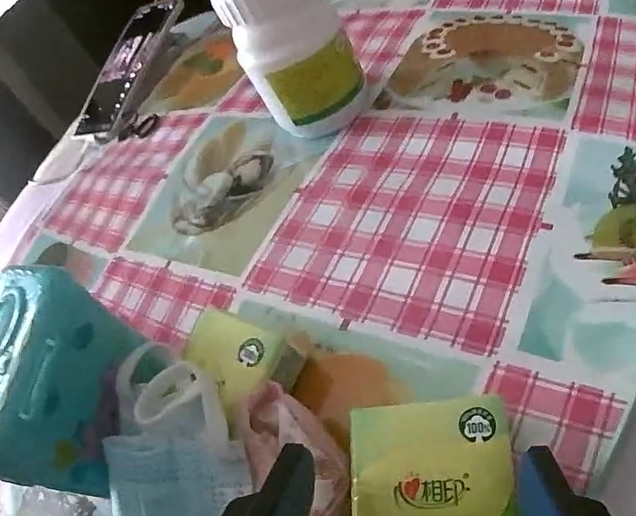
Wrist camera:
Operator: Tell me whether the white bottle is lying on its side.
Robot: No, the white bottle is standing upright.
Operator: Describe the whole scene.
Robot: A table is covered with a red-and-white checked cloth printed with food pictures. A white bottle with a yellow-green label and a phone are toward the back, while green tissue packs, a light blue face mask, a crumpled pink item and a teal package are nearer the camera. Dark gripper tips show at the bottom edge.
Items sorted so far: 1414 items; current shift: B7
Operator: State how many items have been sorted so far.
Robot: So far, 1414 items have been sorted.
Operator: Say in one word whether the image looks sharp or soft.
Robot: Soft
Operator: Guess how far the spot at pixel column 453, row 62 is from the lens. Roughly is fine. Use a full sentence.
Robot: The distance from the camera to the spot at pixel column 453, row 62 is 0.27 m.
Operator: Is the green tissue pack at column 435, row 512 less than 0.2 m away from where the picture was taken? Write 1 for yes and 0 for no.
Robot: 1
